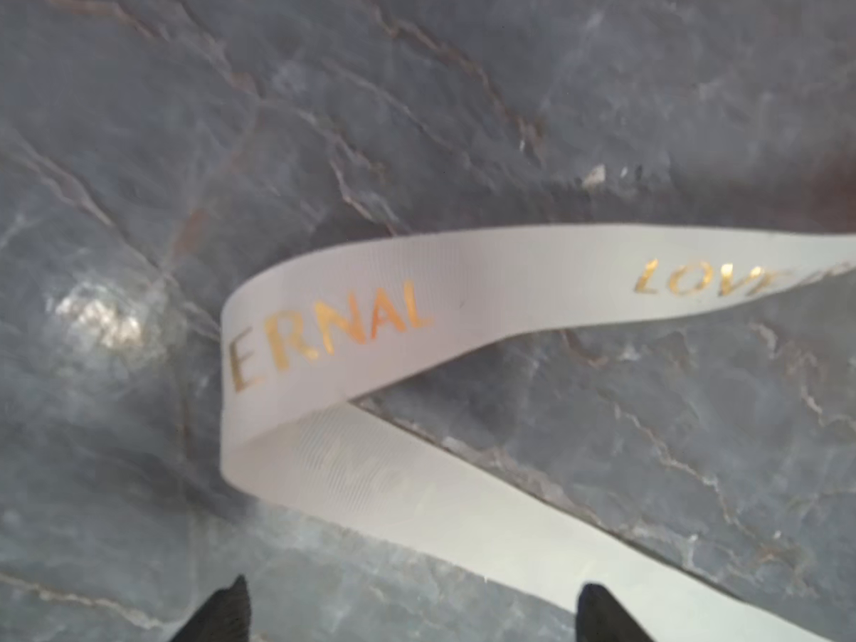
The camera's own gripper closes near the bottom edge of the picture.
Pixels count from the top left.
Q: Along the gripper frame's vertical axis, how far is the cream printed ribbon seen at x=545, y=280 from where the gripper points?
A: Up 50 millimeters
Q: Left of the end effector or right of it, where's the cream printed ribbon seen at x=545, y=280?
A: Right
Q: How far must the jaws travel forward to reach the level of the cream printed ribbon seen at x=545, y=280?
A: Roughly 43 millimeters
